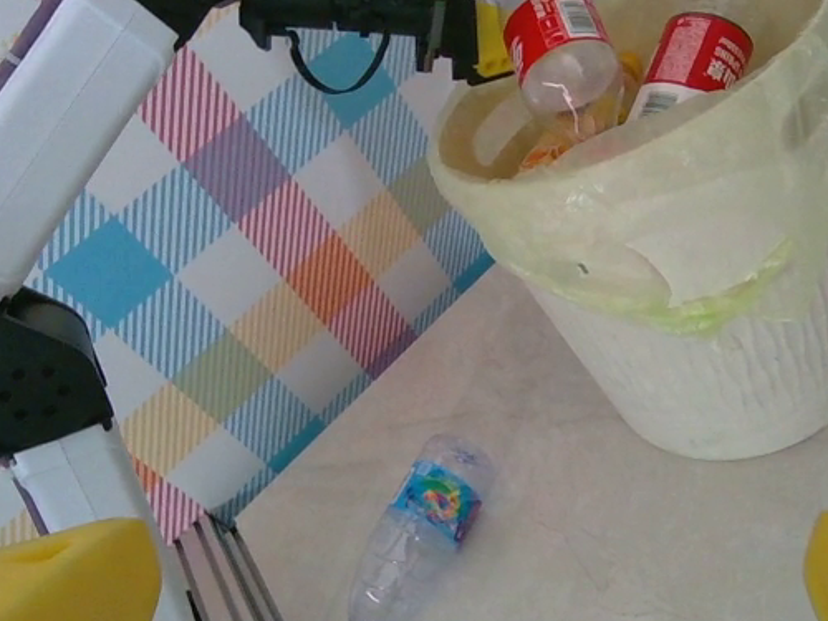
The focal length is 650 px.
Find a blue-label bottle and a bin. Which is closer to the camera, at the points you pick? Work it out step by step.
Blue-label bottle: at (419, 542), depth ≈ 54.1 cm
Bin: at (742, 351), depth ≈ 41.2 cm
Compare the depths: 41.2 < 54.1
Closer: bin
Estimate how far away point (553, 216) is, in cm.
35.0
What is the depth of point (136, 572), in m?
0.089
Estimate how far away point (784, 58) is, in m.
0.311
